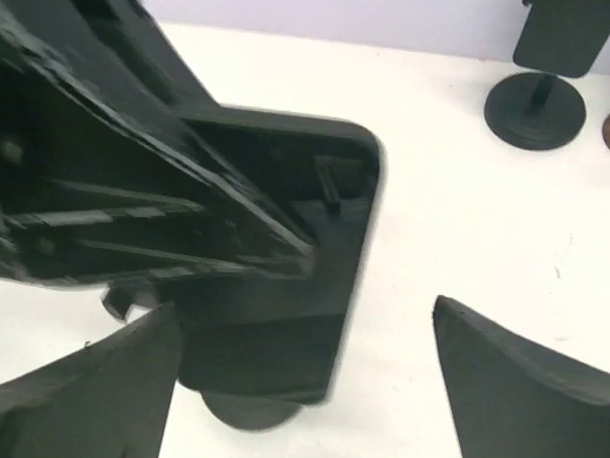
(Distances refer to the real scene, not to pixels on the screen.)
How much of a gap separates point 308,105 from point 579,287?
376 millimetres

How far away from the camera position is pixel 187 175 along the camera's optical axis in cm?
11.8

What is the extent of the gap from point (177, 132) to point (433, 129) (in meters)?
0.491

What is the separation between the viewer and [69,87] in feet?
0.334

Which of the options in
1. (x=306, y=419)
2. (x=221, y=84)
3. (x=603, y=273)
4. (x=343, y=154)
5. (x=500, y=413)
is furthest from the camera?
(x=221, y=84)

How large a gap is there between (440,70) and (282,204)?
1.786 feet

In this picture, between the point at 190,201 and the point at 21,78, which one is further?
the point at 190,201

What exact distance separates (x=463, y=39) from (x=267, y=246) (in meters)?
0.561

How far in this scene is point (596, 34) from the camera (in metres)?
0.404

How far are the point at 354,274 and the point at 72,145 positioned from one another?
3.51 inches

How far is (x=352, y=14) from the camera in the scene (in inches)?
24.13

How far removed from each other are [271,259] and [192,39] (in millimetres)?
644

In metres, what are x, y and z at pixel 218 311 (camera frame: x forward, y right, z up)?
(0.163, -0.031, -0.029)

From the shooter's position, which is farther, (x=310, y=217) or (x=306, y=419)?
(x=306, y=419)

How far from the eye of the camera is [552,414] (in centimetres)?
7.5

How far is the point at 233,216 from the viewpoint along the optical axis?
0.417ft

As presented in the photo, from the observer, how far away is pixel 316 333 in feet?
0.548

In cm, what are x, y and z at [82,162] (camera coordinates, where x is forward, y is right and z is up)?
(11.6, -5.6, 1.7)

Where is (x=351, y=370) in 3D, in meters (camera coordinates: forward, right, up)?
(0.426, 0.043, -0.133)

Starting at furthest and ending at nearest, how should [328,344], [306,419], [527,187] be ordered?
[527,187]
[306,419]
[328,344]

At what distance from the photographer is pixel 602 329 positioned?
16.40 inches

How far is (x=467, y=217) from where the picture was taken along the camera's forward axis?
1.617ft

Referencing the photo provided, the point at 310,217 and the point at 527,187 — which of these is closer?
the point at 310,217
